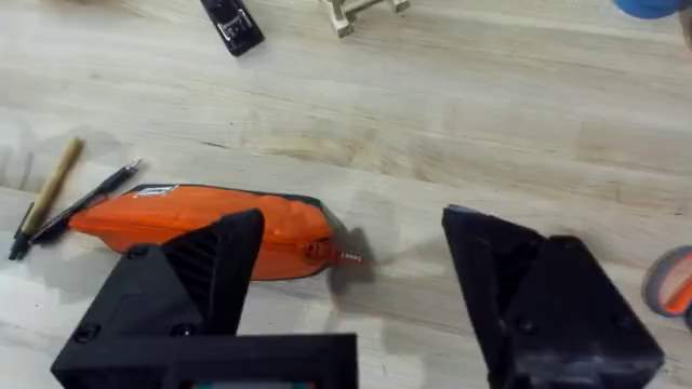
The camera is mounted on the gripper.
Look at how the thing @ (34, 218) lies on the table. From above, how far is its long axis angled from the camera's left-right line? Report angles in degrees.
66 deg
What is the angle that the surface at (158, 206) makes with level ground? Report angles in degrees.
44 deg
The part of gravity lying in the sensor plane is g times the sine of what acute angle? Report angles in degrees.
13 deg
